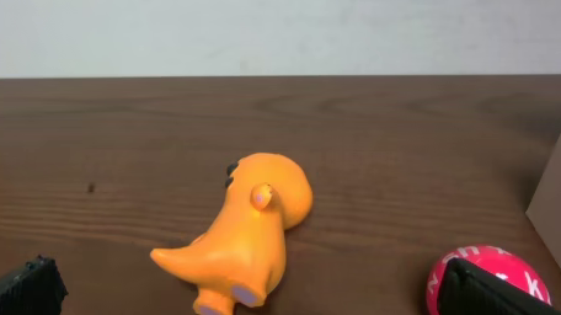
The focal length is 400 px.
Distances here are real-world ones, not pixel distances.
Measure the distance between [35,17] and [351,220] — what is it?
54.4cm

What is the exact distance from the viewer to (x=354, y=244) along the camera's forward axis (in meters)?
0.335

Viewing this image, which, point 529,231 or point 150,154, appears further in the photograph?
point 150,154

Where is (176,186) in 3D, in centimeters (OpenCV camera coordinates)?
(-10.3, 2.8, 38.8)

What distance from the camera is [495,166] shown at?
16.81 inches

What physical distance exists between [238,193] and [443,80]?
1.447 feet

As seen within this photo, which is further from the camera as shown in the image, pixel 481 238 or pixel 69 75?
pixel 69 75

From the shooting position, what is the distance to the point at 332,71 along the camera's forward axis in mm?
603

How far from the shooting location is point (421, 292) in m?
0.298

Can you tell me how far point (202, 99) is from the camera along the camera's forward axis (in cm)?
54.6

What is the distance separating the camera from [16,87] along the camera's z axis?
57.9 centimetres

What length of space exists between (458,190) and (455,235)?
2.49 inches

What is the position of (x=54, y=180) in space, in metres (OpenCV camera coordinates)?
(-0.232, 0.024, 0.391)

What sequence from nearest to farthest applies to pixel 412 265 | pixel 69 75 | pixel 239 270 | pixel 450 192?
pixel 239 270, pixel 412 265, pixel 450 192, pixel 69 75

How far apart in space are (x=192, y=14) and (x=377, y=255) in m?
0.414

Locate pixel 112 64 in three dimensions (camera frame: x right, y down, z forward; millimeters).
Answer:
(-265, -146, 600)

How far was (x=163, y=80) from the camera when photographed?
599 mm

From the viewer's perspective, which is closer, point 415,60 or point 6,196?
point 6,196

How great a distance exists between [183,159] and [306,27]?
0.271 meters

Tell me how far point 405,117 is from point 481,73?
0.592 feet

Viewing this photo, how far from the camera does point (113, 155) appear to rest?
43.1cm

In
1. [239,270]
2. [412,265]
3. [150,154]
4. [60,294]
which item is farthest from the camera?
[150,154]

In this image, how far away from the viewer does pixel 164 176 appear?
0.401 metres
